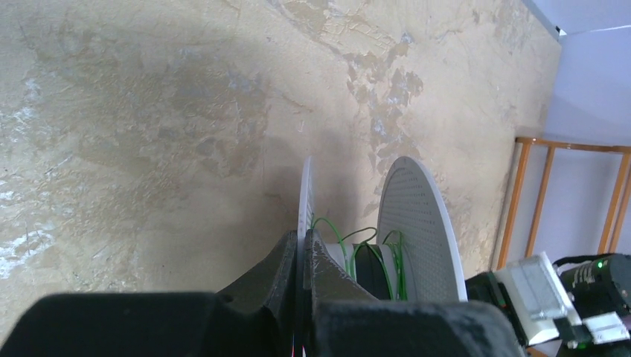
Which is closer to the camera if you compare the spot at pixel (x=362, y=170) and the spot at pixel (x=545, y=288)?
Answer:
the spot at pixel (x=545, y=288)
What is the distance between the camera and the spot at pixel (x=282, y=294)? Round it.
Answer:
8 cm
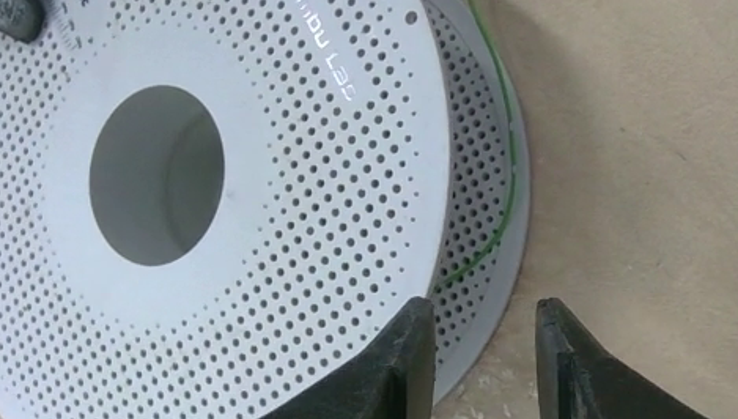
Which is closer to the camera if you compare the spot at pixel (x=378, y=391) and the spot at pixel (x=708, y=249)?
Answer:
the spot at pixel (x=378, y=391)
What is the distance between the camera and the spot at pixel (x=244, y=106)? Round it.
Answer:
20 cm
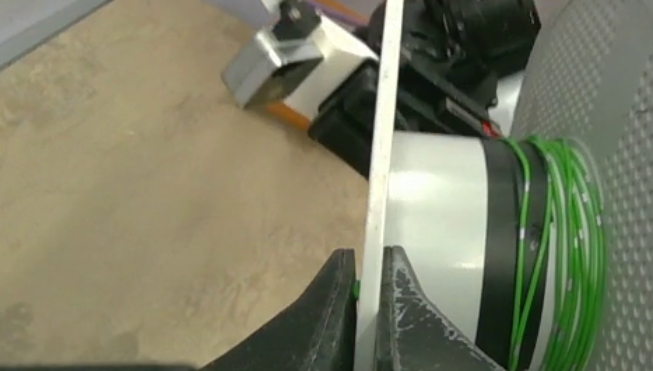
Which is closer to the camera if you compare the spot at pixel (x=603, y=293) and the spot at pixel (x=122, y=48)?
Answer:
the spot at pixel (x=603, y=293)
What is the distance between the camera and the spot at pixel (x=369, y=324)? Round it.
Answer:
10 cm
